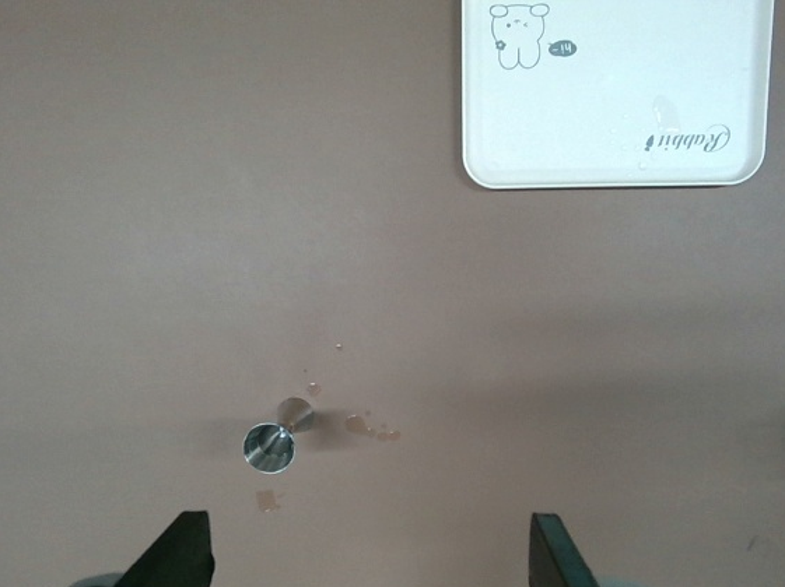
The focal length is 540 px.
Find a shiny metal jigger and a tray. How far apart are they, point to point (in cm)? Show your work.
Shiny metal jigger: at (267, 443), depth ≈ 49.9 cm
Tray: at (588, 91), depth ≈ 55.3 cm
Offset in the image plane ≈ 47.1 cm
Depth offset = 55.3 - 49.9 = 5.4 cm
Distance = √(offset in the image plane² + depth offset²) = √(47.1² + 5.4²) = 47.4 cm
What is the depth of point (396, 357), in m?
0.59
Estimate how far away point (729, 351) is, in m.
0.58
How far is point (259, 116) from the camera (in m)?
0.56
